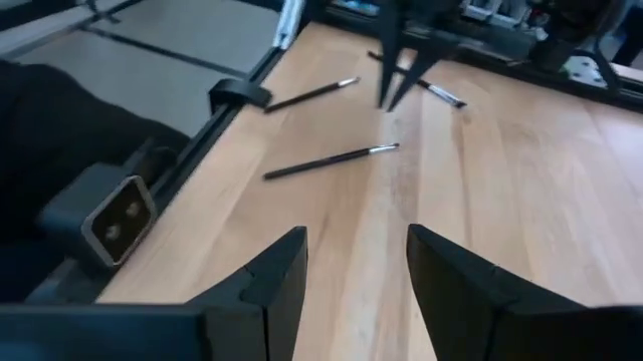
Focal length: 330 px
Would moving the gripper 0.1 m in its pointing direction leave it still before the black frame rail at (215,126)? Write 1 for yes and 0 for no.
1

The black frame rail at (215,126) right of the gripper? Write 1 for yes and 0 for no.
0

